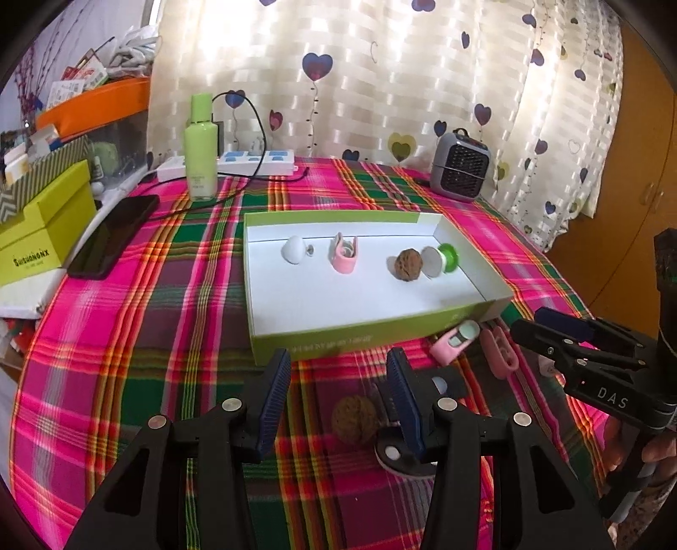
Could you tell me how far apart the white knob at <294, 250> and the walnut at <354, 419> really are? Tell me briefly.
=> About 0.157 metres apart.
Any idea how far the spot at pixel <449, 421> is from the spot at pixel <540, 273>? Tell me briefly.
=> Close to 0.410 metres.
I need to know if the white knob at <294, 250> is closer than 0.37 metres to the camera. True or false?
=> True.
